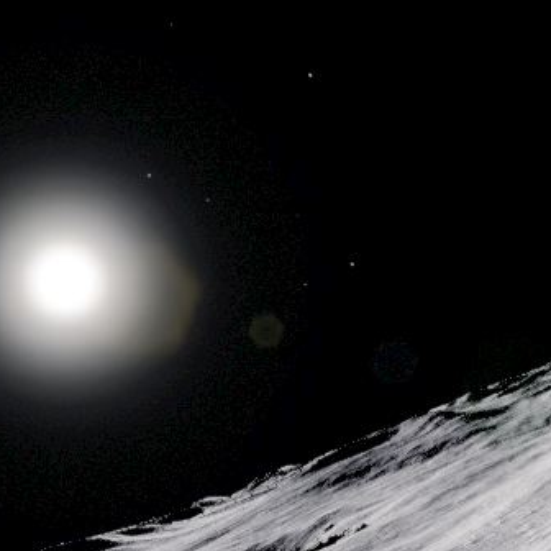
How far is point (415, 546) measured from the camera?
184 ft

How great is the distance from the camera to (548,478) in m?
51.4

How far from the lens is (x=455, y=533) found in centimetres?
5073

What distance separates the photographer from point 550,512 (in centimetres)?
3746

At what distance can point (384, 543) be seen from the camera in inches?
2705

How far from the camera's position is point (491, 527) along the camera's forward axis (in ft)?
144

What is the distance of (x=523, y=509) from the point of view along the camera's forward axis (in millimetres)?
43146

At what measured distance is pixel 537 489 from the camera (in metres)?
48.2

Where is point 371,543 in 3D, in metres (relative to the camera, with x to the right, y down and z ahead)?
(14.58, 40.97, 72.69)

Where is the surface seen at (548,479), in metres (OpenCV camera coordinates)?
(28.94, 22.00, 50.36)

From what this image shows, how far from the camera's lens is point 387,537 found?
239ft
